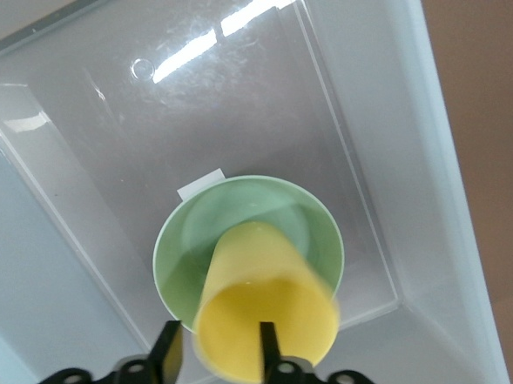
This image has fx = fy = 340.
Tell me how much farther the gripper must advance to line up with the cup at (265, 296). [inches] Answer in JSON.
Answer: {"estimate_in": 3.1}
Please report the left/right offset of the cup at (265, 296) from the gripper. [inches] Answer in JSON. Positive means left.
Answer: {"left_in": -1.1}
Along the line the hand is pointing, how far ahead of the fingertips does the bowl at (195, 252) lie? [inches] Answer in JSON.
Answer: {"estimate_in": 4.0}
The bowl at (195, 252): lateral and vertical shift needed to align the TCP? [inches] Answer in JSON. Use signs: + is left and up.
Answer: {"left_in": 1.0, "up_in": 0.9}
